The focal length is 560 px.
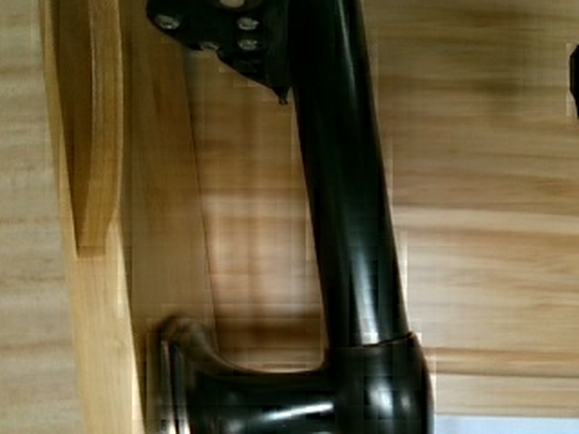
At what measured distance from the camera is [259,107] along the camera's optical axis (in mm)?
218

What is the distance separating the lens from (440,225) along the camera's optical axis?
0.701 feet

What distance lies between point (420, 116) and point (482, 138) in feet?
0.084

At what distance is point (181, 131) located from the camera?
20.2 cm

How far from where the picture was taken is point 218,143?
0.218 m

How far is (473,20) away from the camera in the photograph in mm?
217

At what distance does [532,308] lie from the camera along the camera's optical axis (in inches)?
8.35

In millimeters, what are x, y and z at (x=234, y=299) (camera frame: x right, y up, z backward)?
(-21, -31, -214)

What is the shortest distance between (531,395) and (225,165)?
0.148m

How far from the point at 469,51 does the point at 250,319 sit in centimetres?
13.5

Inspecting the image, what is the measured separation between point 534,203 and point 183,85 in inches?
5.58

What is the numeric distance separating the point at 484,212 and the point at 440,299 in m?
0.038

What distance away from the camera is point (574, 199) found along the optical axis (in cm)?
21.3

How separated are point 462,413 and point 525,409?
0.024 m

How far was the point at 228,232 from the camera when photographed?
21.5 cm

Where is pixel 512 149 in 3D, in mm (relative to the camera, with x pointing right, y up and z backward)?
(87, 27, -214)

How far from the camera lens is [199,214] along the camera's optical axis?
21.3cm

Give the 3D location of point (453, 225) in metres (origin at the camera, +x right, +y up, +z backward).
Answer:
(0.064, -0.003, -0.214)
